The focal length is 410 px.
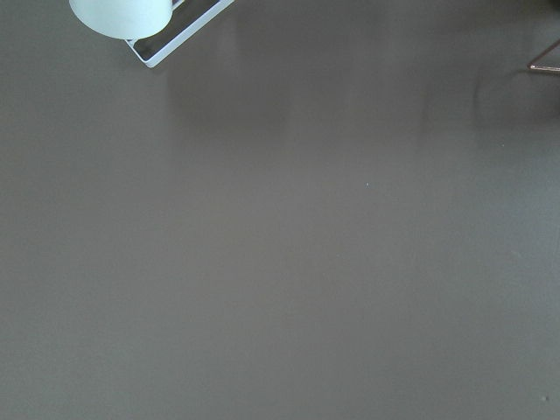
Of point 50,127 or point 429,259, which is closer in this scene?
point 429,259

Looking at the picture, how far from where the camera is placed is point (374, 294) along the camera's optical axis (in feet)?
1.348

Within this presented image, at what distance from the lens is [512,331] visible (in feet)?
1.328

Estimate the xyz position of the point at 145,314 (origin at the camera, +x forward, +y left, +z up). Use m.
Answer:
(0.422, 0.140, -0.106)

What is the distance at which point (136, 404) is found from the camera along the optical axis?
0.420m

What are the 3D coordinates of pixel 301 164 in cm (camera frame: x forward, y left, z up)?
(41.9, -2.2, 5.0)

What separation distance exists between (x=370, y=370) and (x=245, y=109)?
295 millimetres

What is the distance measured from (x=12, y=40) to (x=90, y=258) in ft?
0.849

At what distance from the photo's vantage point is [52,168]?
0.435 meters

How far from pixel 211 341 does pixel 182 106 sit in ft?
0.811

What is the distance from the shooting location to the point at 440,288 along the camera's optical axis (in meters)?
0.409

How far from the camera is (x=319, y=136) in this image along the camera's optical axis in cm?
42.0

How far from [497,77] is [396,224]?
183 mm

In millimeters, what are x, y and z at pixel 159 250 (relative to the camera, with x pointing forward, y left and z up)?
(424, 126, -40)

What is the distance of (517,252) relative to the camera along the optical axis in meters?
0.407

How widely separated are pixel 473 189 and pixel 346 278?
0.514ft

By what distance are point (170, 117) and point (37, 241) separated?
193mm

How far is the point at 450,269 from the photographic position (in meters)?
0.409

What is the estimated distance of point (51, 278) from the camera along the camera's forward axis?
0.429 metres
